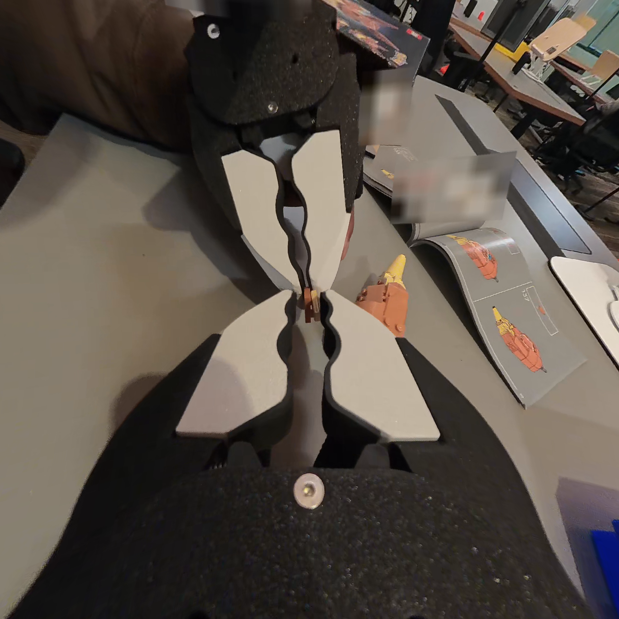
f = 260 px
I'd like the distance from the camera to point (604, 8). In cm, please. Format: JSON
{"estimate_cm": 440.2}

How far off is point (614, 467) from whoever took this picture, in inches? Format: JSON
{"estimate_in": 8.6}

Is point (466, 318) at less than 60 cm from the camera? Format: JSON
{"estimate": true}

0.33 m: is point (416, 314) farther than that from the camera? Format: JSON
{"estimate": false}

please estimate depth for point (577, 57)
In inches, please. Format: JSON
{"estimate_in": 172.3}

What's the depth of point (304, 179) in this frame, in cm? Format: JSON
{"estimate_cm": 13.7}

